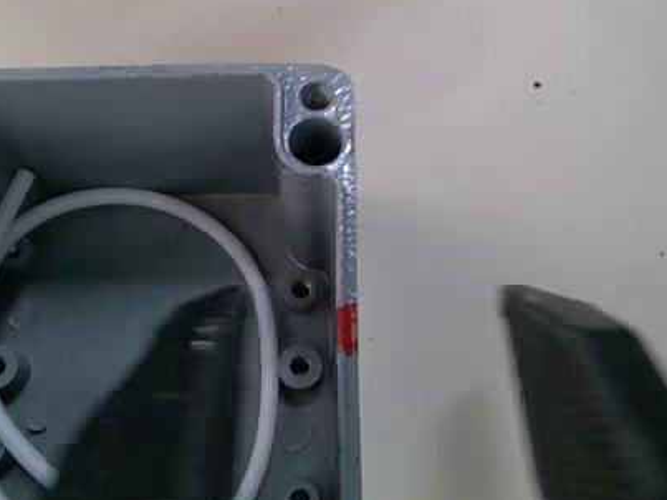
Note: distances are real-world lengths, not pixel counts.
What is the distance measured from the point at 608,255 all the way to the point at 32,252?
0.366ft

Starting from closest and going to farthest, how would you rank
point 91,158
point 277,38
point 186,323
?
point 186,323 < point 91,158 < point 277,38

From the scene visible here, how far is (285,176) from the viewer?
0.305 ft

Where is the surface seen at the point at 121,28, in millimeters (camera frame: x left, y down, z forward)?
(50, -52, 151)

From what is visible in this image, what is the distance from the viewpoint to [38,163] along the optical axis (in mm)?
111

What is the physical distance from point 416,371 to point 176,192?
5.7 cm

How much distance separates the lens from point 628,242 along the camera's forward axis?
133 millimetres

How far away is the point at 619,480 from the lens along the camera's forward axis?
6.5 centimetres

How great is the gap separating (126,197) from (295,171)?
4.5 cm

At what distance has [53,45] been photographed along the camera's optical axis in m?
0.150

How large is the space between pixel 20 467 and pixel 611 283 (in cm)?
11.4

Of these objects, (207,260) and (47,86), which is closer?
(47,86)

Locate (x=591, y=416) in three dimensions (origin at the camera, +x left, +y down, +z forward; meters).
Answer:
(-0.028, 0.018, 0.071)

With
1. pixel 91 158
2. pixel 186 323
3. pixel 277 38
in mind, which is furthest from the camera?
pixel 277 38

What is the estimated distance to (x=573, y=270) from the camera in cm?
13.0

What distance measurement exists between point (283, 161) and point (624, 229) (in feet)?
0.262

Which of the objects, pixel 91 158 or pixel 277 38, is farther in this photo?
pixel 277 38

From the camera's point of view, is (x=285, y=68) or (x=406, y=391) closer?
(x=285, y=68)

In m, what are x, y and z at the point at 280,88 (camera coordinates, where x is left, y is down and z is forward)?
(0.007, -0.022, 0.090)

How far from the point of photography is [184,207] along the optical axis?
12.0 cm

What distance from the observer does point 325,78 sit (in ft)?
0.299

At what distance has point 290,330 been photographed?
0.394 feet
